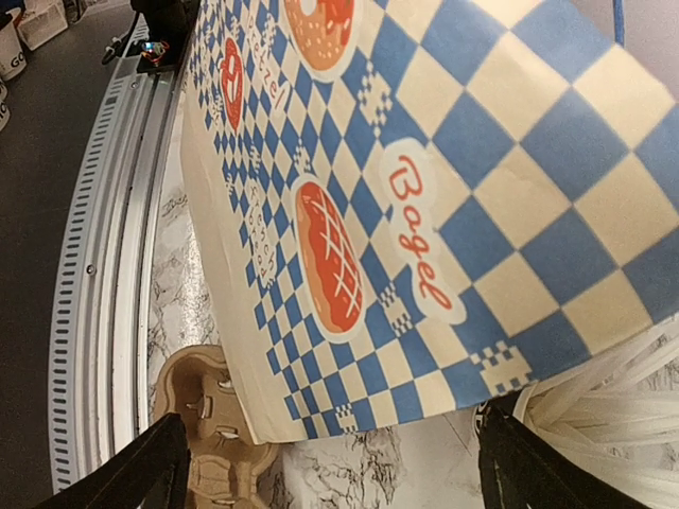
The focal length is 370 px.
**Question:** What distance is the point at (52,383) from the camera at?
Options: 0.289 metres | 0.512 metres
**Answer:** 0.289 metres

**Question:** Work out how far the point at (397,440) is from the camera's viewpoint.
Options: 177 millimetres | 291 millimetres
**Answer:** 291 millimetres

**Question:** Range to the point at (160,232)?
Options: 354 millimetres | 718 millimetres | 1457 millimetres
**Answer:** 354 millimetres

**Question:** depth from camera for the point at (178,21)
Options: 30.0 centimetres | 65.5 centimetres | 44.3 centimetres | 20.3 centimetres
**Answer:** 44.3 centimetres

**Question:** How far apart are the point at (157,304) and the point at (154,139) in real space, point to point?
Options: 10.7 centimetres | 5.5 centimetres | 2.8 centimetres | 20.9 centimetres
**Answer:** 20.9 centimetres

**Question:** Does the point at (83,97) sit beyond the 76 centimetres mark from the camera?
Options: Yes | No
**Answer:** No

